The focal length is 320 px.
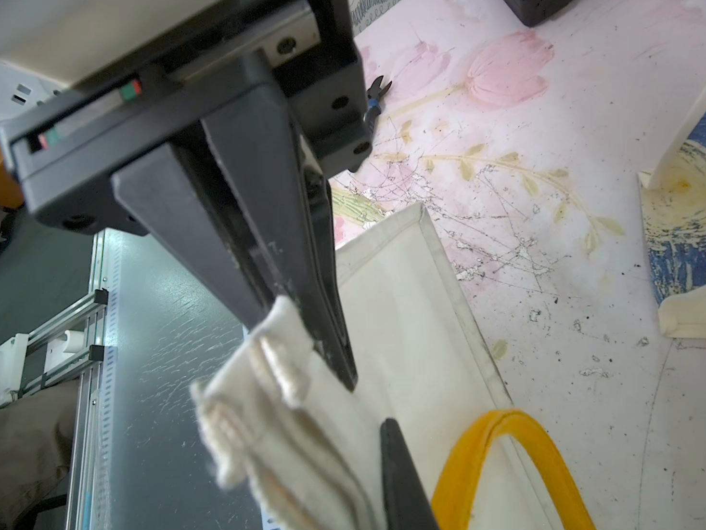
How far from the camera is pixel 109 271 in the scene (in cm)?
76.9

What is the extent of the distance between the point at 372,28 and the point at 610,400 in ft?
1.982

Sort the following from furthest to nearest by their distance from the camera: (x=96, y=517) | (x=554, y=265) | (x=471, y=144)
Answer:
(x=96, y=517)
(x=471, y=144)
(x=554, y=265)

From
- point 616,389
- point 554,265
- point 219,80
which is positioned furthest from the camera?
point 554,265

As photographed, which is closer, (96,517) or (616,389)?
(616,389)

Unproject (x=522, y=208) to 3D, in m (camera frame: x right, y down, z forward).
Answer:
(0.195, -0.060, 0.364)

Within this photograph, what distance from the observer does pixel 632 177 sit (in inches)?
12.60

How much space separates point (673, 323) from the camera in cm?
27.5

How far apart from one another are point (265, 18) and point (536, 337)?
344mm

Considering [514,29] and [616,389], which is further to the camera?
[514,29]

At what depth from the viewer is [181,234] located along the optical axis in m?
0.086

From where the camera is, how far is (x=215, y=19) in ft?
0.284

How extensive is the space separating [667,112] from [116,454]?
0.912 m

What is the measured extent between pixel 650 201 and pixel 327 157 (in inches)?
13.58

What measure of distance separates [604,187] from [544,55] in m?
0.184

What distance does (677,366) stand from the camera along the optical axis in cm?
27.2

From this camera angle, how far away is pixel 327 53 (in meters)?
0.103

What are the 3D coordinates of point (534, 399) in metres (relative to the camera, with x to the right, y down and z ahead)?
(0.178, 0.122, 0.314)

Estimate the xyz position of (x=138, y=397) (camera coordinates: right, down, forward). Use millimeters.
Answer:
(-388, 224, 602)

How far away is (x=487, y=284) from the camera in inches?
14.24

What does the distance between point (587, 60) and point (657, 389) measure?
1.112 feet

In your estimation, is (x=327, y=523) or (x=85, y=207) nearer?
(x=327, y=523)

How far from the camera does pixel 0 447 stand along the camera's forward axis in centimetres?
68.2
